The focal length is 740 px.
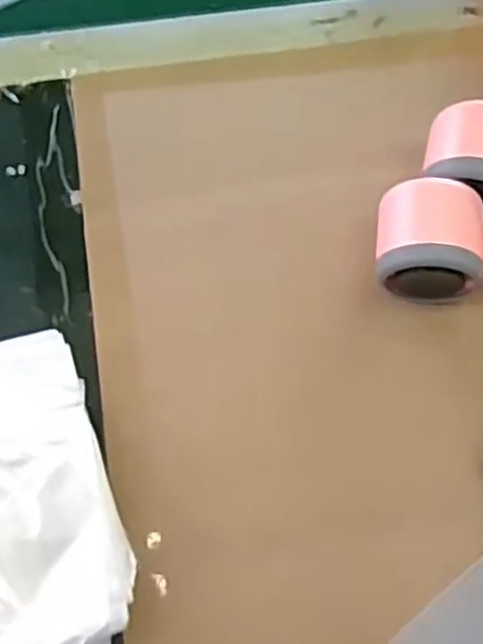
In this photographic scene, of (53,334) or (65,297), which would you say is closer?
(53,334)

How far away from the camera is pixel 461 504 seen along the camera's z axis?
0.385 meters

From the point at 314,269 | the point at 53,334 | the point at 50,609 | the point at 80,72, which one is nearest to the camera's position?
the point at 50,609

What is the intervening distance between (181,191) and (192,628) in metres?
0.244

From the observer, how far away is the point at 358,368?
1.337ft

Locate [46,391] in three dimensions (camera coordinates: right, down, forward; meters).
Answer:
(-0.094, 0.033, 0.364)

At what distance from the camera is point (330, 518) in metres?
0.388

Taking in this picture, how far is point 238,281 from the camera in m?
0.431

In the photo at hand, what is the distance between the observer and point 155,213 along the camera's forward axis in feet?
1.470

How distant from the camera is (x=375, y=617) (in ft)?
1.234

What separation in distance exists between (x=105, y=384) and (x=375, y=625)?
0.618 ft

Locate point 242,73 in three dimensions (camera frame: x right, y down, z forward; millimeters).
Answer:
(1, -165, 483)

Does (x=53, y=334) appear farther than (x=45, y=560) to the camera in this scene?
Yes

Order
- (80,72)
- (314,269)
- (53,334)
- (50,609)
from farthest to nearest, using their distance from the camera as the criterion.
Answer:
1. (80,72)
2. (314,269)
3. (53,334)
4. (50,609)

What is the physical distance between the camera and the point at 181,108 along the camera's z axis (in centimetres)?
47.3

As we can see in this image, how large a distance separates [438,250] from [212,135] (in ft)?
0.541

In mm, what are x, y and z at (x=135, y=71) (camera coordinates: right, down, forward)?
(-70, -166, 484)

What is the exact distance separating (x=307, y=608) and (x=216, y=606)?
0.045 m

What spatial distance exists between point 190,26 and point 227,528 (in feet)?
1.090

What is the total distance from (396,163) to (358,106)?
51 mm

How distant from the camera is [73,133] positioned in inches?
18.56

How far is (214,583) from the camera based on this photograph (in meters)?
0.380

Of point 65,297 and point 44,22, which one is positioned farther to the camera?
point 44,22
